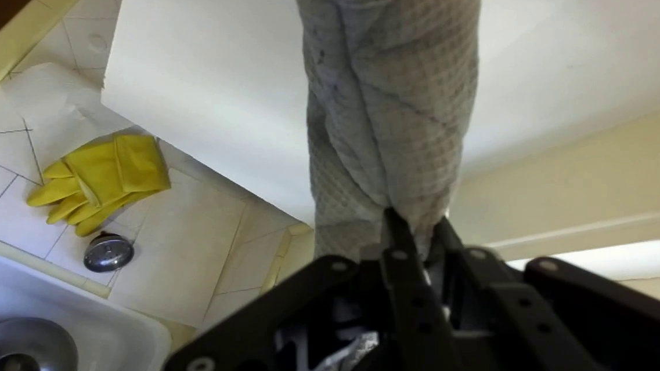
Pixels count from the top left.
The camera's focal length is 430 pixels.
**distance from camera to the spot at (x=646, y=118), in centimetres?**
I'd estimate 27.9 centimetres.

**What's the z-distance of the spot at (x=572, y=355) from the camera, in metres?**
Approximately 0.077 metres.

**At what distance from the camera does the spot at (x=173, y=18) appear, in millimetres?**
352 millimetres from the camera.

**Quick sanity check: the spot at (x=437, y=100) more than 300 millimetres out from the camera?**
no

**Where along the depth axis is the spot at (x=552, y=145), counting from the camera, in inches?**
I'd say 13.0 inches.

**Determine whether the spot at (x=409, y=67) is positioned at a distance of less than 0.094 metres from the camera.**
no

